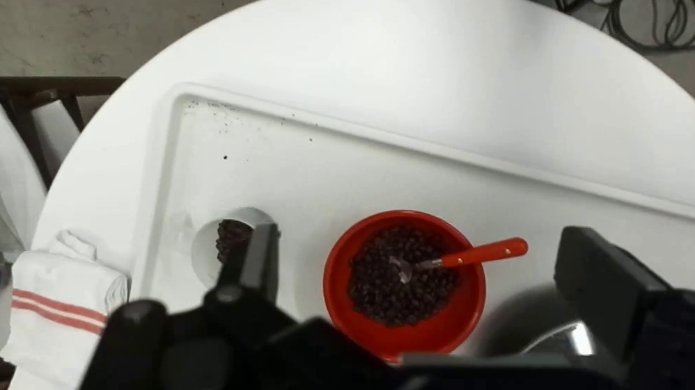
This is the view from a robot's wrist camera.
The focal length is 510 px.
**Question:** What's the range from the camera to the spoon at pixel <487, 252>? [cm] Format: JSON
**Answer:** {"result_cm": 49.4}

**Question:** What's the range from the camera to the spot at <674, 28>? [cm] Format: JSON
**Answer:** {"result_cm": 133.0}

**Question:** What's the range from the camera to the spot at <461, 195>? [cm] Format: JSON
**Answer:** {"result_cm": 56.2}

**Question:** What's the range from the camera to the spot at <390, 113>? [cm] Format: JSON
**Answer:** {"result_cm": 55.7}

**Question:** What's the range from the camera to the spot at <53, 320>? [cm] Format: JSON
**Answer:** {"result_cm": 59.8}

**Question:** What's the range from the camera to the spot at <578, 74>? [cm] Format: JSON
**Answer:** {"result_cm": 52.9}

